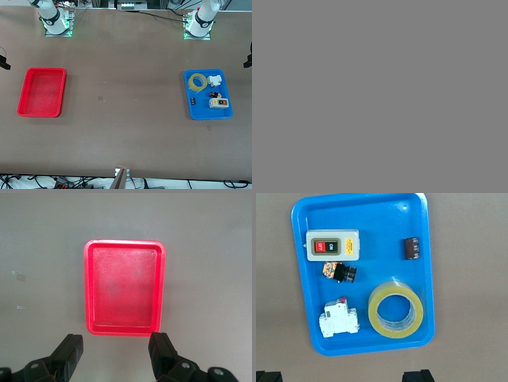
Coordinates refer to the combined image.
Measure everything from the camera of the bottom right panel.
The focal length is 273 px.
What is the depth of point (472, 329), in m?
0.611
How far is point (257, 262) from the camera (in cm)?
57.0
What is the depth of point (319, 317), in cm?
58.1
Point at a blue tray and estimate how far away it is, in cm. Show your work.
Position in the image: (358, 201)
Edges: (300, 278), (432, 264)
Span in pixels = sqrt((432 - 300)**2 + (278 - 264)**2) = 133 px
True span ~ 26.5 cm
Distance from the camera = focal length * true span / span in pixels = 273 * 26.5 / 133 = 54.4 cm
